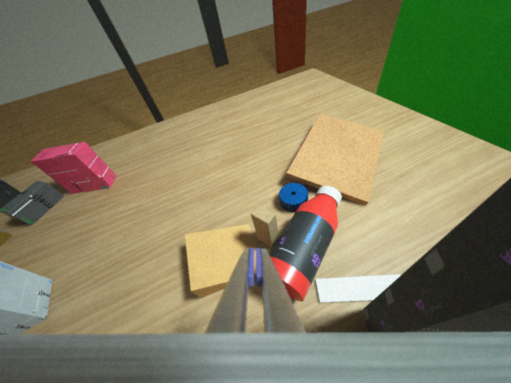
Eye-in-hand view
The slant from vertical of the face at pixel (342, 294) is 90°.
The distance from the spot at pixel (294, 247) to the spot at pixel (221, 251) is 3.6 in.
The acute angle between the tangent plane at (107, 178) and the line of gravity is 0°.
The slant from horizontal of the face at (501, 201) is 90°.
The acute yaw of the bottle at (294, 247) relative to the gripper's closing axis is 56°.
